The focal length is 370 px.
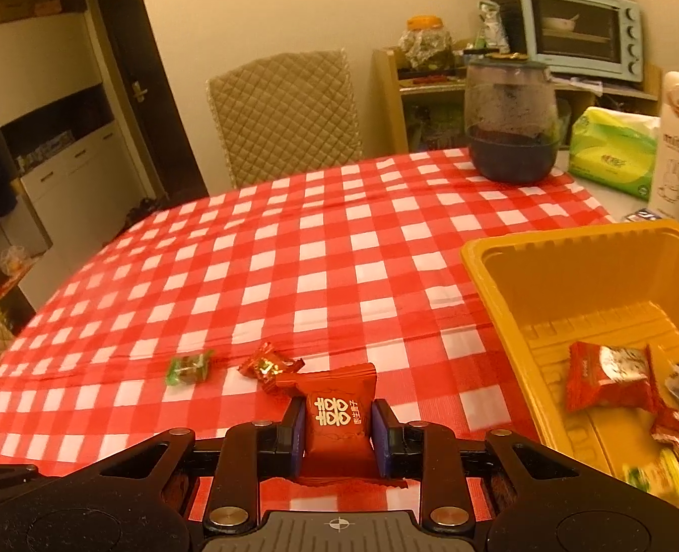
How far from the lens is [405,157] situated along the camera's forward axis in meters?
0.564

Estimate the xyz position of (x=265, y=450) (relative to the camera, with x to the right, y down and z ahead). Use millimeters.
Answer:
(-19, 44, 88)

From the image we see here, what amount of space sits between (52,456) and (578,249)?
0.456m

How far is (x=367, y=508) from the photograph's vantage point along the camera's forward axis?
175mm

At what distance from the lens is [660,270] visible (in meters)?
0.228

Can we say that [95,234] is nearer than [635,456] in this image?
No

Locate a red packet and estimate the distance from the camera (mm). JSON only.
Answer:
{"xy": [338, 412], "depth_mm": 127}

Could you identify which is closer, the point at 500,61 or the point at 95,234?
the point at 500,61

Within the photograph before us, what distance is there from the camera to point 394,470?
0.090 metres

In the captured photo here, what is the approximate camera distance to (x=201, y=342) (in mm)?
310

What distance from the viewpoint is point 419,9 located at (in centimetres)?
102.1

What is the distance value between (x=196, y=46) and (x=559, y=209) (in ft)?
4.206

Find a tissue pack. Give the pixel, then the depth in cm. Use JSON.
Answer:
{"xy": [612, 150], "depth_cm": 38.9}

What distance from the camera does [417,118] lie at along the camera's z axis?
1.217 metres

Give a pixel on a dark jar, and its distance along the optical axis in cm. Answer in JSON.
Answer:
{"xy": [511, 120], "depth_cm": 38.8}

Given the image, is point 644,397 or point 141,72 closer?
point 644,397

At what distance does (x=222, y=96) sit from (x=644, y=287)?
1116mm

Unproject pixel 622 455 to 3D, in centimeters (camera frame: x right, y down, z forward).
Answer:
(17.0, 10.0, 15.7)

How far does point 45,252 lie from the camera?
173.3 cm

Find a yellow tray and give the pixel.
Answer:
(501, 291)

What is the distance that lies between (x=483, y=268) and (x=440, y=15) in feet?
4.034
